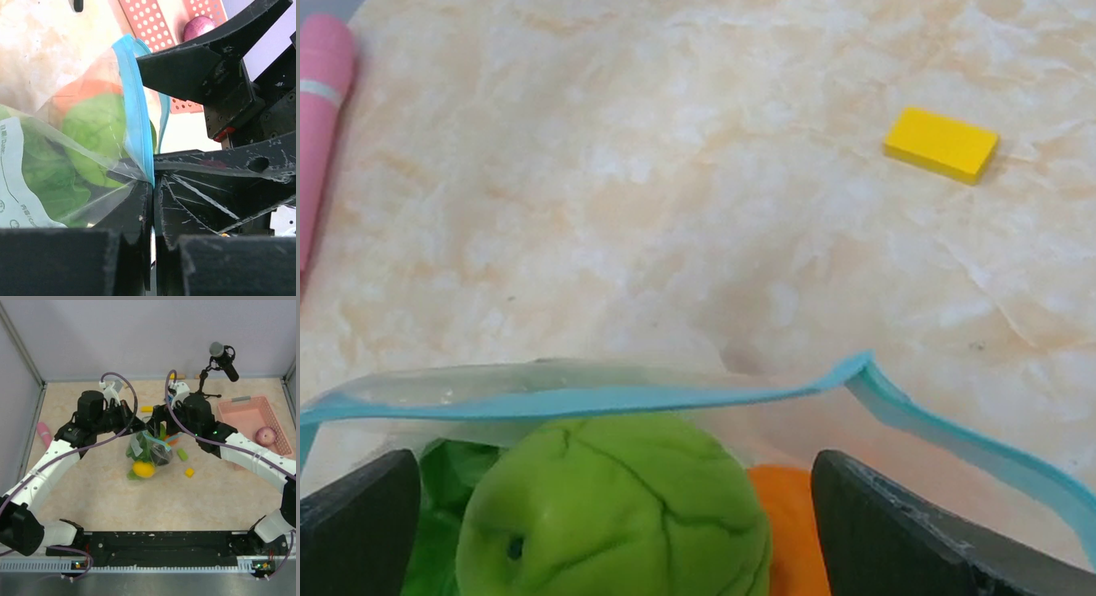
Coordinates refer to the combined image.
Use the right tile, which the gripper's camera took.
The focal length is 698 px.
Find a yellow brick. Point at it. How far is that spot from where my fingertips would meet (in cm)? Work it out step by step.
Where the fingertips would meet: at (613, 465), depth ~ 14.9 cm
Yellow brick: at (940, 145), depth ~ 35.2 cm
Ahead = object depth - fingertip depth = 35.2 - 14.9 = 20.3 cm
Right of the fingertips ~ 16.1 cm
Down from the fingertips ~ -13.5 cm
Straight-line distance = sqrt(ahead**2 + right**2 + down**2) = sqrt(20.3**2 + 16.1**2 + (-13.5)**2) = 29.2 cm
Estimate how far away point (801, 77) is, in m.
0.41
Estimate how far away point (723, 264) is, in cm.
39.0
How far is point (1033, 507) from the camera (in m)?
0.30
